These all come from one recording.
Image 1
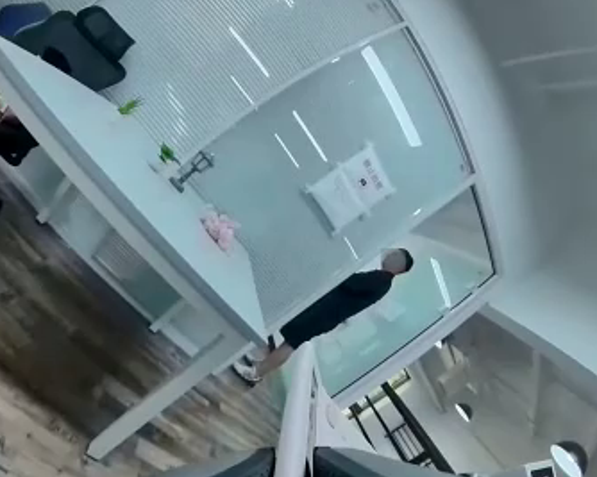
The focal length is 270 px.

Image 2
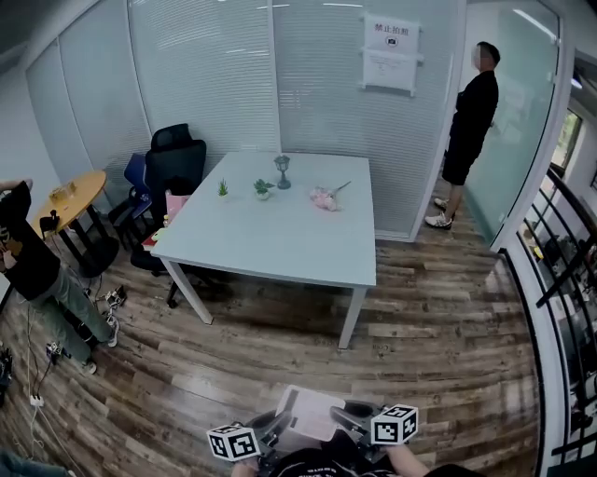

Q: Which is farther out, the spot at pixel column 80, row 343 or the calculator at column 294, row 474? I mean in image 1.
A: The spot at pixel column 80, row 343
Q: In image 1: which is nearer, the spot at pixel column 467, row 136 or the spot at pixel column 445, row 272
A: The spot at pixel column 467, row 136
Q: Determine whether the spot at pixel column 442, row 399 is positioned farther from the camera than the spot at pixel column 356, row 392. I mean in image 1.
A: Yes
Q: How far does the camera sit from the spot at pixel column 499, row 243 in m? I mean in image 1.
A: 2.1 m
